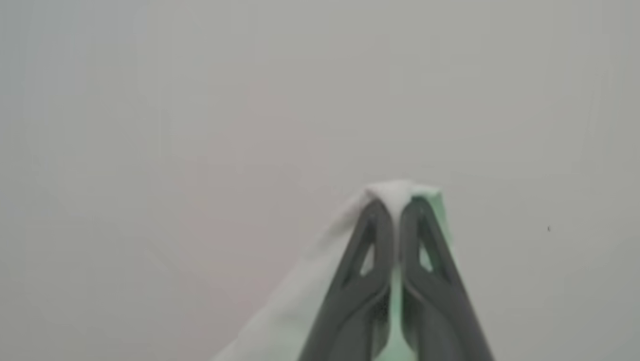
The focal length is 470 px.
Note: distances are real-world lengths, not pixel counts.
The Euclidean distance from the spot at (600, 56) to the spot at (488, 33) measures 91 mm.
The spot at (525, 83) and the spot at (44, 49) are 432 mm apart.
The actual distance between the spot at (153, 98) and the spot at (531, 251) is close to 330 mm.
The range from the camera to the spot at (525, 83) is 351 mm.
